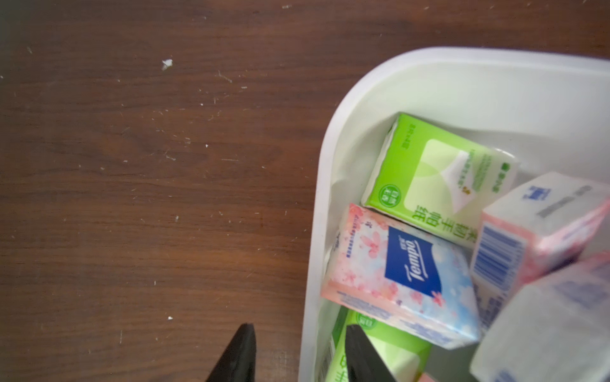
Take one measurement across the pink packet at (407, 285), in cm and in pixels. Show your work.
Physical size ≈ 5.6 cm
Opposite edges: (391, 325), (429, 233)
Apparent size = √((429 − 391)² + (325 − 233)²) = 100 px
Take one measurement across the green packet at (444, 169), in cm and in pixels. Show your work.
Physical size ≈ 5.8 cm
Opposite edges: (421, 228), (458, 135)
Apparent size = √((458 − 421)² + (228 − 135)²) = 100 px
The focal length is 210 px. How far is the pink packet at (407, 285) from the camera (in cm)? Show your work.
Distance from the camera = focal length × physical size / apparent size = 210 × 5.6 / 100 = 11.8 cm
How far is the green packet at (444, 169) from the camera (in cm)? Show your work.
Distance from the camera = focal length × physical size / apparent size = 210 × 5.8 / 100 = 12.2 cm
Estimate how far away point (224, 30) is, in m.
0.16
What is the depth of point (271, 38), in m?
0.16
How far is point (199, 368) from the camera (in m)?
0.16
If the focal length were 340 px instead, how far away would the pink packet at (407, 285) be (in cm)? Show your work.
Distance from the camera = focal length × physical size / apparent size = 340 × 5.6 / 100 = 19.0 cm
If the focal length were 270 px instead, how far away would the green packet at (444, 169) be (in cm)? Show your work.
Distance from the camera = focal length × physical size / apparent size = 270 × 5.8 / 100 = 15.7 cm
